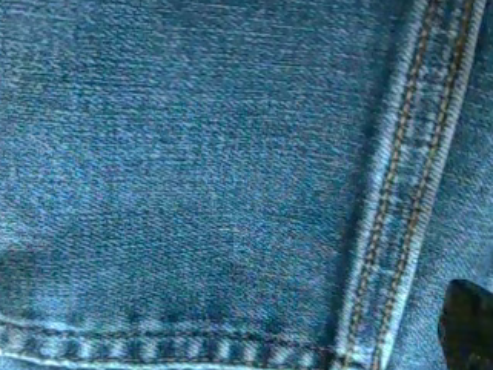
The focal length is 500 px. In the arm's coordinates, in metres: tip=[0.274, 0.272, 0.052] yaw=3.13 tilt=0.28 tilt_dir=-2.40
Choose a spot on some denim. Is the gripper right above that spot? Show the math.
Denim: pixel (201, 118)
Going straight down, the gripper lands at: (181, 259)
Gap right in the picture ≈ 0.005 m
Gap up in the picture ≈ 0.033 m
Picture right, in the arm's axes = (cos(yaw), sin(yaw)) = (cos(3.13), sin(3.13)) = (-1.000, 0.012)
Picture up, in the arm's axes = (-sin(yaw), cos(yaw)) = (-0.012, -1.000)
Move = gap right × picture right + gap up × picture up = 0.005 × (-1.000, 0.012) + 0.033 × (-0.012, -1.000) = (-0.005, -0.033) m
Target = tip + move = (0.274, 0.272) + (-0.005, -0.033) = (0.269, 0.239) m
Length of the move = √((-0.005)² + (-0.033)²) = 0.033 m
Lined up (within 0.02 m)? 0.033 ≥ 0.02, so no
